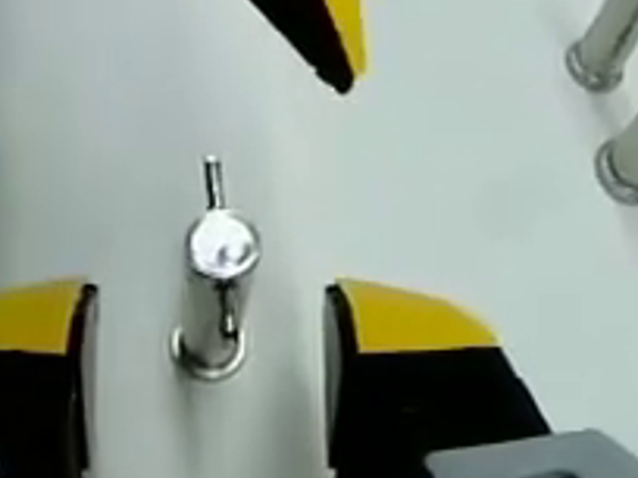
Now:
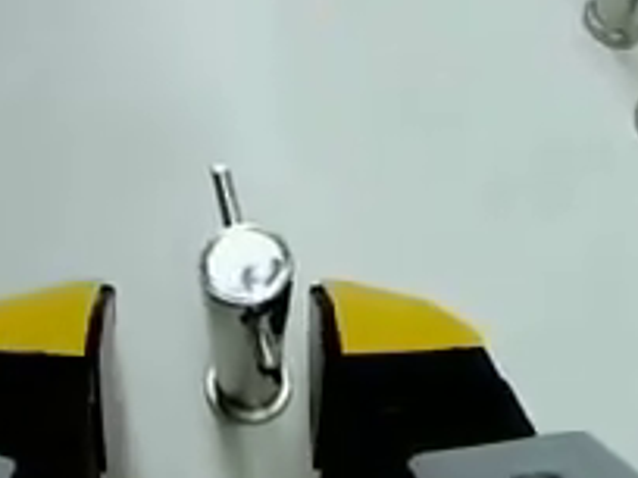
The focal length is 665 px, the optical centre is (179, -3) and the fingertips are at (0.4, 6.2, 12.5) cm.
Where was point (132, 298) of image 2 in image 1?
[111, 274]
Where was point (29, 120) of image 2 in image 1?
[48, 86]
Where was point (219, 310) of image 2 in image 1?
[196, 280]
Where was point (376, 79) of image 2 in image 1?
[368, 90]
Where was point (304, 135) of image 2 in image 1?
[296, 135]
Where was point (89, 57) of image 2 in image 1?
[111, 33]
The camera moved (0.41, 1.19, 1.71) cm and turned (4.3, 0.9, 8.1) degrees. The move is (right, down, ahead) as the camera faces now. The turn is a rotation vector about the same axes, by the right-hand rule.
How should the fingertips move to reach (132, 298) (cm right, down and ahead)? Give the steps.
In image 1: (111, 274)
Lens distortion: too large to triangulate
Depth by eye ≈ 14.9 cm
Right of the camera ≈ -1.1 cm
Down from the camera ≈ 7.3 cm
Offset = (right, down, depth) - fingertips = (-1.1, 7.3, 14.9) - (0.4, 6.2, 12.5) = (-1.5, 1.1, 2.4) cm
Would the fingertips close on that exact spot? no
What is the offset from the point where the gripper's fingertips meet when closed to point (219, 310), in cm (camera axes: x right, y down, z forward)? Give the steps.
In image 1: (196, 280)
Lens distortion: too large to triangulate
Depth by eye ≈ 9.1 cm
Right of the camera ≈ 0.6 cm
Down from the camera ≈ 4.6 cm
Offset = (right, down, depth) - fingertips = (0.6, 4.6, 9.1) - (0.4, 6.2, 12.5) = (0.2, -1.6, -3.4) cm
Would the fingertips close on that exact spot? maybe
